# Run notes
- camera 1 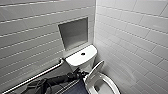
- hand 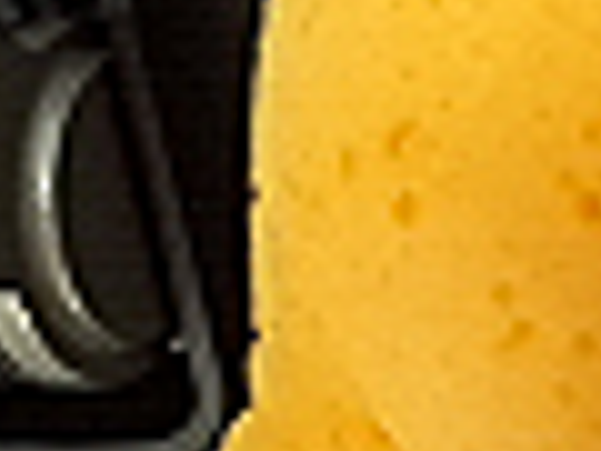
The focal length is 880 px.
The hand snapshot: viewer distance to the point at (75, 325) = 30 cm.
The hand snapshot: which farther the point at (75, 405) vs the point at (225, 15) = The point at (75, 405).
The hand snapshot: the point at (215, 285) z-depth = 33 cm.
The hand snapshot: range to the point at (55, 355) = 29 cm.
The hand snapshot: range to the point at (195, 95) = 31 cm.
